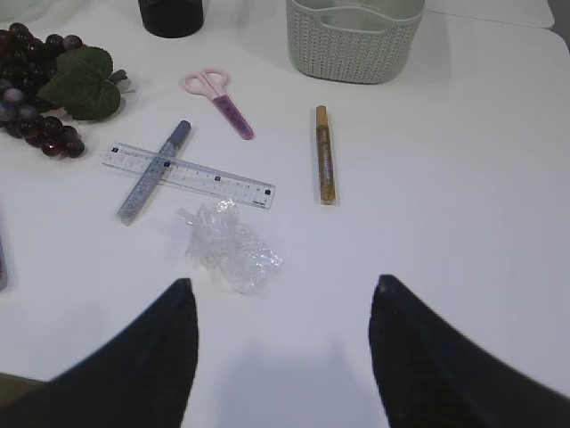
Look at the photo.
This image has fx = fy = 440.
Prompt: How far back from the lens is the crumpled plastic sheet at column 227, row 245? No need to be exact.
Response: roughly 39 centimetres

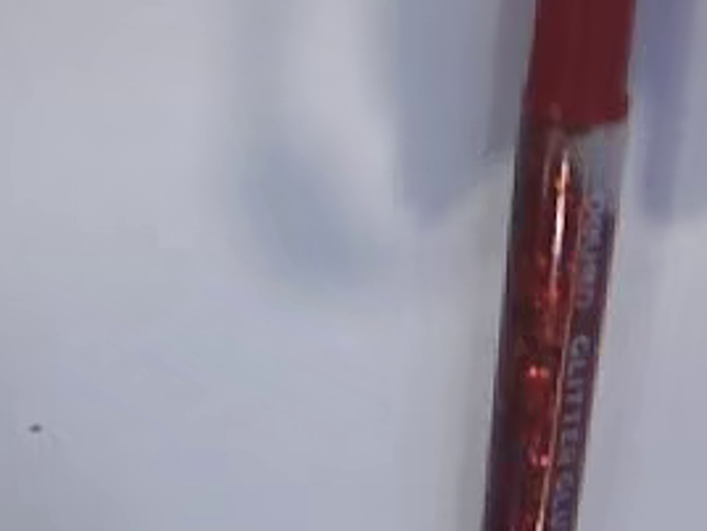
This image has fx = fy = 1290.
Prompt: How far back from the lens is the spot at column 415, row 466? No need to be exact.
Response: roughly 21 centimetres

